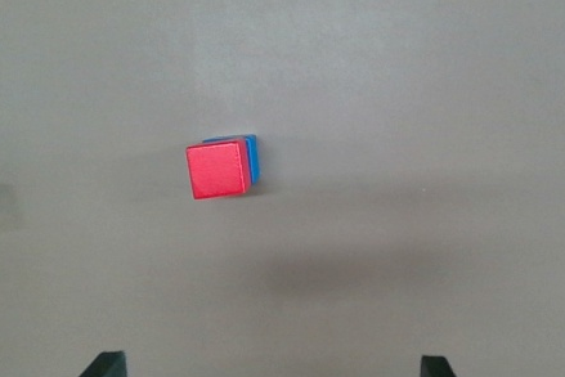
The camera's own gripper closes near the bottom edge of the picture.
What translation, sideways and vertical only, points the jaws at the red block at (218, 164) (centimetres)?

7.1 cm to the left / 4.5 cm up

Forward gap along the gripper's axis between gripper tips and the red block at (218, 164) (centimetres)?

29.7 cm

